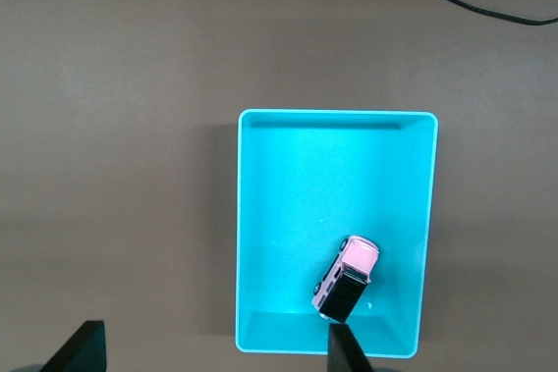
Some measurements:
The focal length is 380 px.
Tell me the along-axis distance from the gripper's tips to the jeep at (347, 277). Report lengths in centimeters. The jeep at (347, 277) is 35.2 centimeters ahead.
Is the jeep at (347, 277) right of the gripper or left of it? Hmm, right.
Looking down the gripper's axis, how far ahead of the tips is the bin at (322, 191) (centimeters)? Still 41.1 centimeters.
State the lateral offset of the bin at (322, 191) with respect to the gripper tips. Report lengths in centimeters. Just about 13.0 centimeters right.
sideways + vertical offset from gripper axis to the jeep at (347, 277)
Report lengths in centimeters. It's 15.4 centimeters right and 9.9 centimeters down.
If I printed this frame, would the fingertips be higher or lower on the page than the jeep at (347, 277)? The fingertips are lower in the frame.
